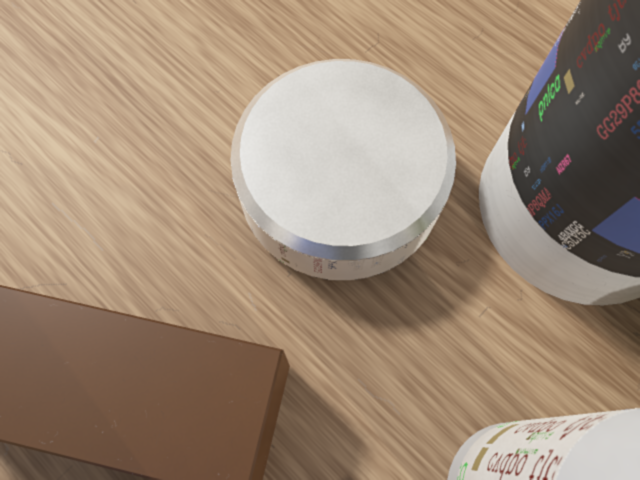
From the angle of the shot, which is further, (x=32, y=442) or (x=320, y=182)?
(x=320, y=182)

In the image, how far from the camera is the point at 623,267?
18.6cm

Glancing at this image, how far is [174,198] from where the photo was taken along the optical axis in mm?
244

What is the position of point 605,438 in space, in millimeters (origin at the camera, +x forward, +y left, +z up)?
(109, -54, -38)

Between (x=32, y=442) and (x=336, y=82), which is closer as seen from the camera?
(x=32, y=442)

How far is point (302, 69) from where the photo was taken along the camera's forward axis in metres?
0.22

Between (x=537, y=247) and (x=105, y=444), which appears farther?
(x=537, y=247)

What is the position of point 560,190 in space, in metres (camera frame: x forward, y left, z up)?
(0.176, -0.074, 0.015)

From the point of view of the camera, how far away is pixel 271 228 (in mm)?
205

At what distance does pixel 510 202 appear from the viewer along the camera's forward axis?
210mm

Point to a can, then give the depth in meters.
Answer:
(342, 168), 0.210 meters

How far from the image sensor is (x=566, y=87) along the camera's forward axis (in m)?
0.16

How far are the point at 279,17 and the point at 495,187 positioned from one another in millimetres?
135

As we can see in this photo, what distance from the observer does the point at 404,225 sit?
20.3cm

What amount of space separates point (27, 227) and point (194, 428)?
125mm

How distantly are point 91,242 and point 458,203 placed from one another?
0.507 ft

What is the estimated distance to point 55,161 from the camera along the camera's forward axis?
250mm
